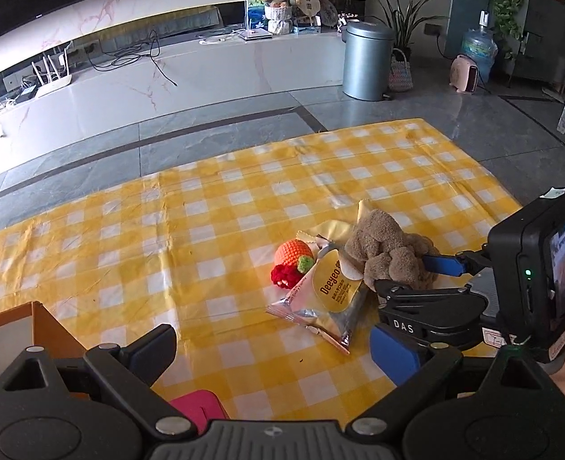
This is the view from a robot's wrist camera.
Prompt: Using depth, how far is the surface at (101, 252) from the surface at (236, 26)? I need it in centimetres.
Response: 166.5cm

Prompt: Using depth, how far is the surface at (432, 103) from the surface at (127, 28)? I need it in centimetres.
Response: 169.0cm

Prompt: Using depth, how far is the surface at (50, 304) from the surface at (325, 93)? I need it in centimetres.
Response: 165.1cm

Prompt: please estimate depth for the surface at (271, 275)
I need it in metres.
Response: 0.350m

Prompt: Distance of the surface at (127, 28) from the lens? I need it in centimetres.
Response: 136.8cm

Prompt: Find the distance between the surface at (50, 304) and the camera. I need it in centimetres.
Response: 33.6cm

